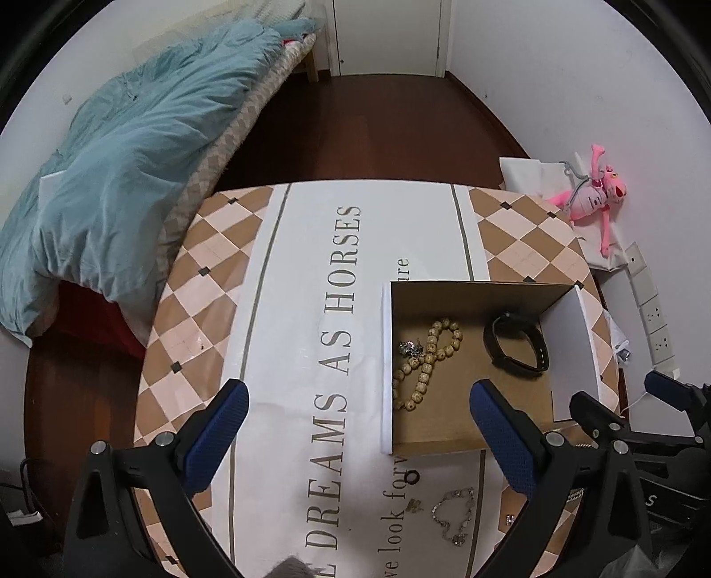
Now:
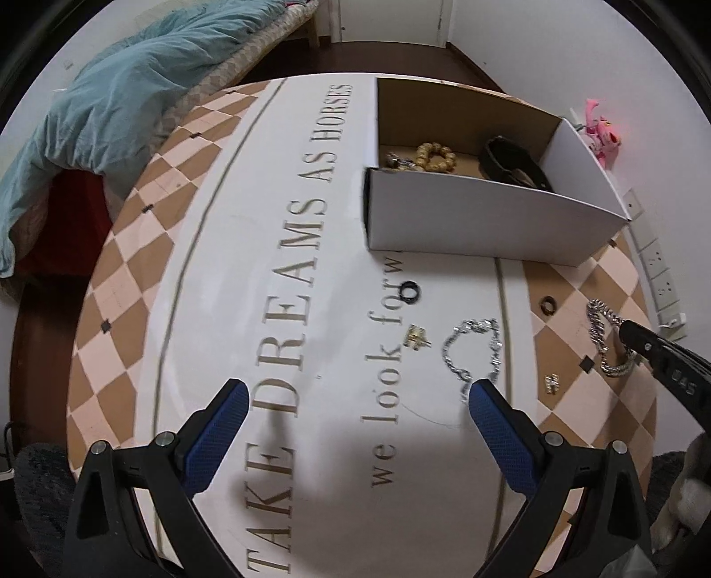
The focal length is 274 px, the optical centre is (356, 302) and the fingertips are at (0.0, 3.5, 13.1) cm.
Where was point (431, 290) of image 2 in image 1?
[427, 475]
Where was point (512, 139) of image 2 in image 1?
[517, 314]
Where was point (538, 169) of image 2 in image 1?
[539, 334]
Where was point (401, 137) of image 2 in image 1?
[414, 311]
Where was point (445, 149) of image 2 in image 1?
[453, 325]
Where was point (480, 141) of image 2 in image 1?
[487, 313]
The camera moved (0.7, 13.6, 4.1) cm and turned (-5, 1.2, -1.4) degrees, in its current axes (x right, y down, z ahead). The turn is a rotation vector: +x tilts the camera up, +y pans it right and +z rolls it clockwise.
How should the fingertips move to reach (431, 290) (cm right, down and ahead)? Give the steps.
Match in image 1: (427, 475)
Lens distortion: too large to triangulate
Estimated depth ≈ 16.4 cm
Right of the camera = (x - centre x) × depth / focal length = (431 - 356) × 16.4 / 274 = 4.5 cm
Down from the camera = (y - centre y) × depth / focal length = (290 - 302) × 16.4 / 274 = -0.7 cm
Offset = (right, down, depth) - fingertips = (4.5, -0.7, 16.4) - (0.0, 3.5, 13.1) = (4.5, -4.2, 3.3) cm
Would the fingertips close on that exact spot? no
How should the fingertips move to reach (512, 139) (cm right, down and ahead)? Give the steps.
Match in image 1: (517, 314)
Lens distortion: too large to triangulate
Estimated depth ≈ 18.4 cm
Right of the camera ≈ 14.0 cm
Down from the camera ≈ -14.6 cm
Offset = (right, down, depth) - fingertips = (14.0, -14.6, 18.4) - (0.0, 3.5, 13.1) = (14.0, -18.1, 5.3) cm
Would the fingertips close on that exact spot? no
